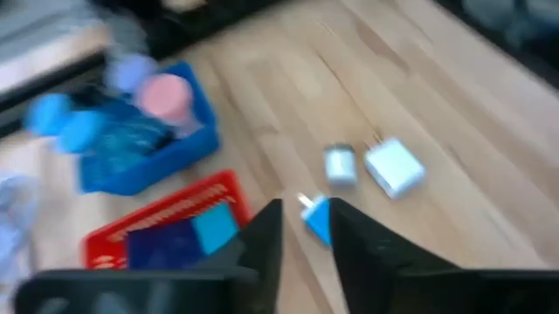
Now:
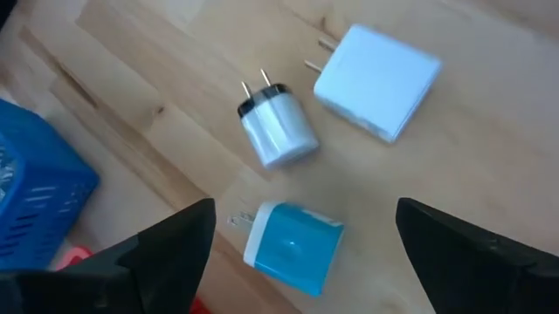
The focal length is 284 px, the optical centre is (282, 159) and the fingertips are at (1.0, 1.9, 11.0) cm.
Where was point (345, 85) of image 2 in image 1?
[381, 159]
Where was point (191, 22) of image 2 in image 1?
[312, 97]
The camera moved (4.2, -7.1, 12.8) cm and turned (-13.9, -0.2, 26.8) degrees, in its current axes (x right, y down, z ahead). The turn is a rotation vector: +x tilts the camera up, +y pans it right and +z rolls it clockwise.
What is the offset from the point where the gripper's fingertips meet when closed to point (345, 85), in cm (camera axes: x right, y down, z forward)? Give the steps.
In image 1: (381, 159)
Lens distortion: small
Without the rotation = (381, 159) rotated by (13.9, 0.2, -26.8) degrees = (359, 43)
Disparity in y = 43 − 85 = -42 px
Pixels from centre = 43 − 159 = -116 px
Depth = (focal length × move down − pixels from centre × move ahead) ÷ disparity = (284 × (-7.1) − (-116) × 12.8) ÷ (-42) = (-2016.4 − (-1484.8)) ÷ (-42) = -531.6 ÷ (-42) = 12.7 cm
Right of the camera = (x − centre x) × depth ÷ focal length = (345 − 282) × 12.7 ÷ 284 = 2.8 cm
Down from the camera = (y − centre y) × depth ÷ focal length = (85 − 159) × 12.7 ÷ 284 = -3.3 cm
Offset = (right, down, depth) − fingertips = (2.8, -3.3, 12.7) − (1.0, 1.9, 11.0) = (1.8, -5.2, 1.7) cm
Between the fingers? no
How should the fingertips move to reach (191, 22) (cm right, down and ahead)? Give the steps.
In image 1: (312, 97)
Lens distortion: small
Without the rotation = (312, 97) rotated by (13.9, 0.2, -26.8) degrees = (265, 14)
Disparity in x = 265 − 191 = 74 px
Pixels from centre = 265 − 282 = -17 px
Depth = (focal length × move right − pixels from centre × move ahead) ÷ disparity = (284 × 4.2 − (-17) × 12.8) ÷ 74 = (1192.8 − (-217.6)) ÷ 74 = 1410.4 ÷ 74 = 19.1 cm
Right of the camera ≈ -6.1 cm
Down from the camera ≈ -9.4 cm
Offset = (right, down, depth) − fingertips = (-6.1, -9.4, 19.1) − (1.0, 1.9, 11.0) = (-7.1, -11.3, 8.1) cm
Between the fingers? no
